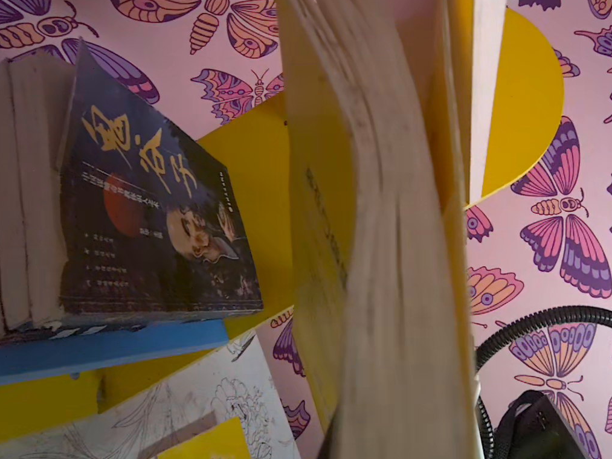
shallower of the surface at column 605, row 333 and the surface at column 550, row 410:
the surface at column 550, row 410
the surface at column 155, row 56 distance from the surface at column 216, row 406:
47.1 cm
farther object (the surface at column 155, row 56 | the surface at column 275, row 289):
the surface at column 155, row 56
